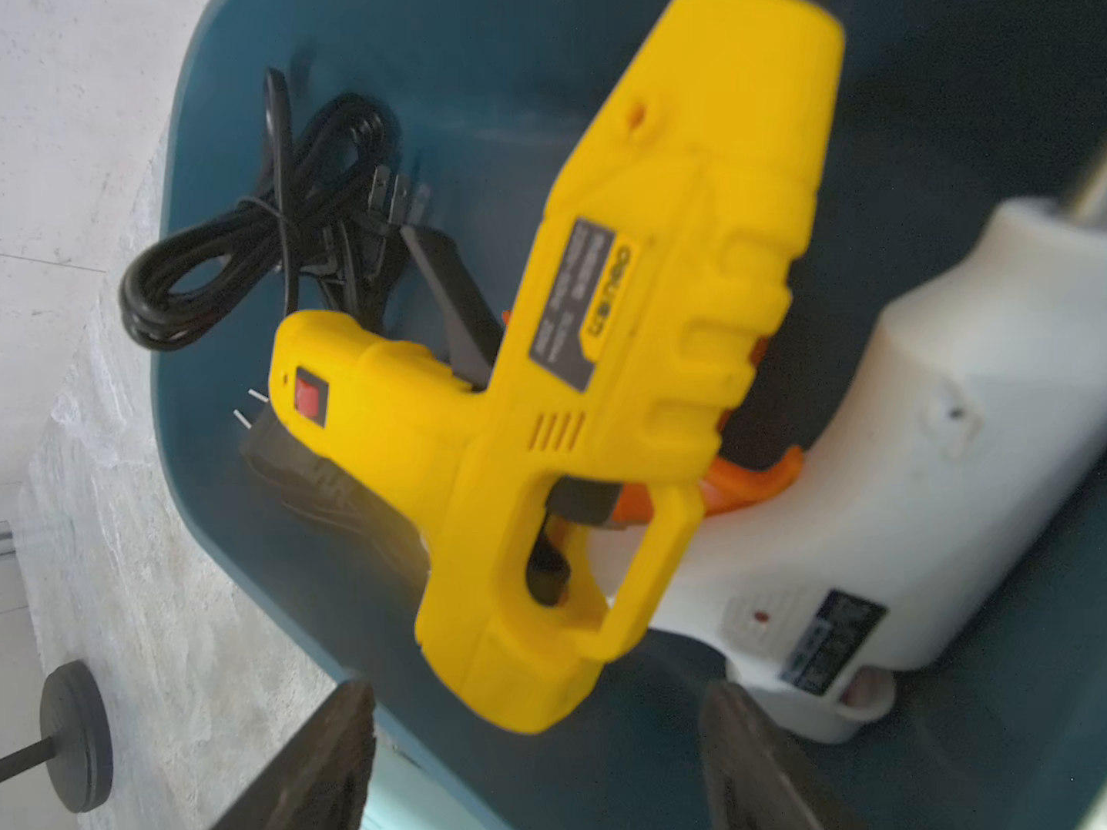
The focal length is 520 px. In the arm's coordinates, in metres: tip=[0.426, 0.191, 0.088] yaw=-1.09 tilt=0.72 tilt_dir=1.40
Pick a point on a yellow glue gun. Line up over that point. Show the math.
Yellow glue gun: at (618, 399)
Going straight down, the gripper lands at: (539, 704)
Error right in the image ≈ 0.021 m
Error up in the image ≈ 0.053 m
Image right, in the arm's axes = (cos(yaw), sin(yaw)) = (cos(-1.09), sin(-1.09)) = (0.462, -0.887)
Image up, in the arm's axes = (-sin(yaw), cos(yaw)) = (0.887, 0.462)
Move = error right · image right + error up · image up = 0.021 · (0.462, -0.887) + 0.053 · (0.887, 0.462) = (0.057, 0.006) m
New position = tip + move = (0.426, 0.191) + (0.057, 0.006) = (0.483, 0.197) m
Distance to move = √(0.057² + 0.006²) = 0.057 m
Lined up before the move (within 0.02 m)? 0.057 ≥ 0.02, so no
